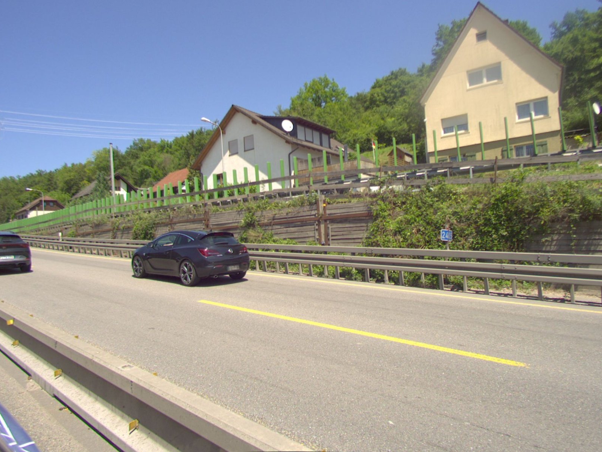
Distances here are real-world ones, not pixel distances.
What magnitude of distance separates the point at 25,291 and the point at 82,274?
11.6ft

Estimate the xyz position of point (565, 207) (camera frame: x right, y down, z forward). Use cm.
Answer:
(596, -40, 858)

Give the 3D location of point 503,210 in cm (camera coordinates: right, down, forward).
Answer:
(502, -36, 939)

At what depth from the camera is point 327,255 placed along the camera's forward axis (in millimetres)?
11079

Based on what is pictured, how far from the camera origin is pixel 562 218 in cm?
857

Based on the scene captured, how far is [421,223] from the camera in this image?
410 inches

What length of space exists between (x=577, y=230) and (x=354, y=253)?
511 centimetres

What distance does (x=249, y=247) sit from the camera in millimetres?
8711

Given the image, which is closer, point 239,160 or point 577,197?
point 577,197

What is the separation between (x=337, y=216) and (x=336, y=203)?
460 mm

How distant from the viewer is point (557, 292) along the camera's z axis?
840 centimetres

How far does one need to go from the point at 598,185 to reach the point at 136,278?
12550mm

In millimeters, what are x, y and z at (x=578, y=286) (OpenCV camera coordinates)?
(5302, 1129, 7282)

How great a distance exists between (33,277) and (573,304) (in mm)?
14852

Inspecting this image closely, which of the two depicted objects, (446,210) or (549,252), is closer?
(549,252)

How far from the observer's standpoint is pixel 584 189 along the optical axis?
849 cm

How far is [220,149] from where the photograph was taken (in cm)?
3585

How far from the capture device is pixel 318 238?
12702mm

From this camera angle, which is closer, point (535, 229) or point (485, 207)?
point (535, 229)

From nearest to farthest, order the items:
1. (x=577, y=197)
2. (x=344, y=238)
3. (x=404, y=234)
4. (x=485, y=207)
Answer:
(x=577, y=197) < (x=485, y=207) < (x=404, y=234) < (x=344, y=238)

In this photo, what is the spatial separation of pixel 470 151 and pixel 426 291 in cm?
1872

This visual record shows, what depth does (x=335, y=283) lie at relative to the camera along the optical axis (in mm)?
10141

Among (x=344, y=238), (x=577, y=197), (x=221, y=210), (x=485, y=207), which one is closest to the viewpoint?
(x=577, y=197)
